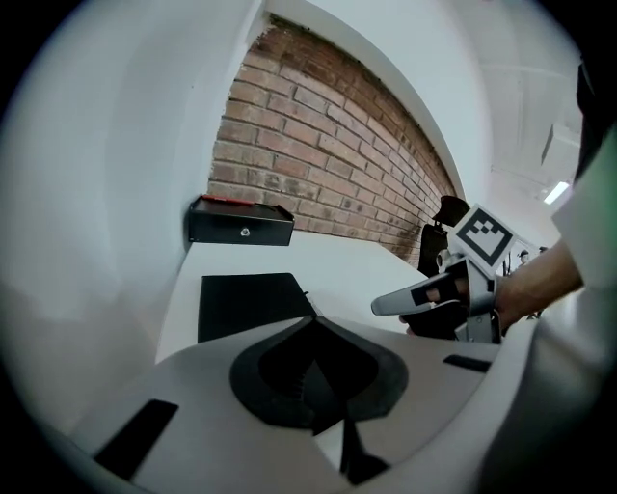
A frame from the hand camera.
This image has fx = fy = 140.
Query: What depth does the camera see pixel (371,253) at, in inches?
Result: The camera is 22.7 inches from pixel (371,253).
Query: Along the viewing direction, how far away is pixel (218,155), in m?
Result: Around 0.322 metres.
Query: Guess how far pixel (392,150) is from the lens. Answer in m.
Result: Close to 0.563 metres.
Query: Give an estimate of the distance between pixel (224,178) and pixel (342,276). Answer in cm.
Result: Roughly 41.8 centimetres.
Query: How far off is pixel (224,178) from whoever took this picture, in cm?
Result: Roughly 35.7 centimetres.
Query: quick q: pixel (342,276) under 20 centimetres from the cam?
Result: nope
